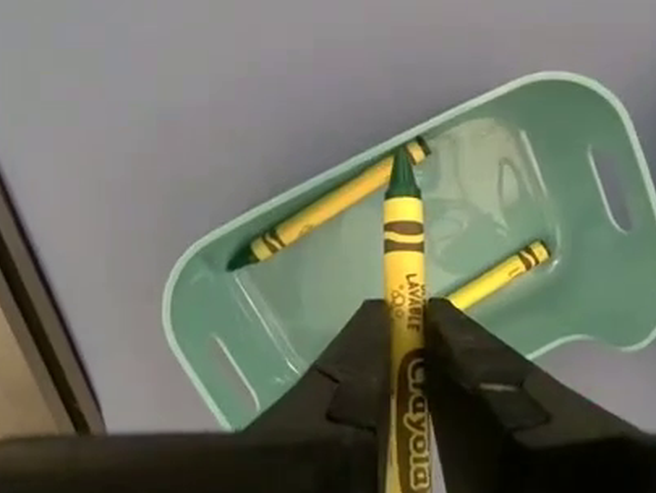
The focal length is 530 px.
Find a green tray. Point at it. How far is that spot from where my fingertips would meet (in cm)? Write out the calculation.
Where the fingertips would meet: at (417, 324), depth ≈ 10.9 cm
Green tray: at (517, 187), depth ≈ 22.0 cm
Forward = object depth − fingertip depth = 22.0 − 10.9 = 11.1 cm
Right of the fingertips ≈ 5.3 cm
Down from the fingertips ≈ -3.8 cm
Distance = √(forward² + right² + down²) = √(11.1² + 5.3² + (-3.8)²) = 12.9 cm
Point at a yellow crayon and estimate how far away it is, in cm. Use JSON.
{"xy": [532, 255], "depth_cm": 22.2}
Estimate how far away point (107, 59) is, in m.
0.194
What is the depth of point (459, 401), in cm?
7.7
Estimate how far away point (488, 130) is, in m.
0.213
